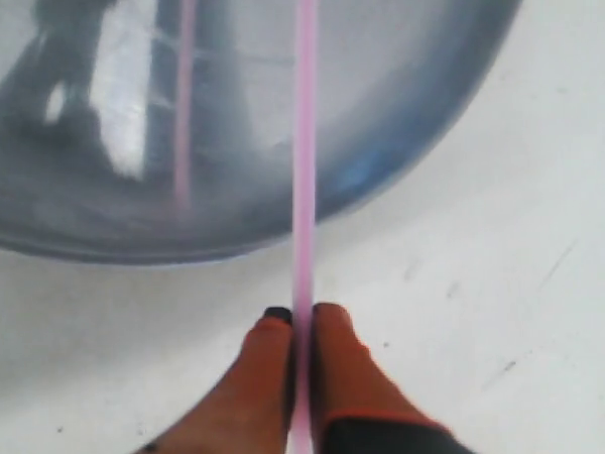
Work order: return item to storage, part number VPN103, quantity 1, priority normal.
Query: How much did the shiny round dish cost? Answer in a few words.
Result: Can't tell from the photo
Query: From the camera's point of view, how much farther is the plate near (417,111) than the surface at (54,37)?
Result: I'd say 4.5 centimeters.
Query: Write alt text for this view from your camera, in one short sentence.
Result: A gripper with orange fingers holds a thin pink stick over a shiny grey-blue dish on a white surface.
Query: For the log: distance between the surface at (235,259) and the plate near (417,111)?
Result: 8.0 centimeters or so.
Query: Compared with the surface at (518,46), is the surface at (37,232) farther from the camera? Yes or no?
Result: No
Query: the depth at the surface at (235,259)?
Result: About 16.2 centimeters.
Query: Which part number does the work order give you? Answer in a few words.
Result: VPN103
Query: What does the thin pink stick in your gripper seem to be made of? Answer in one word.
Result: Plastic
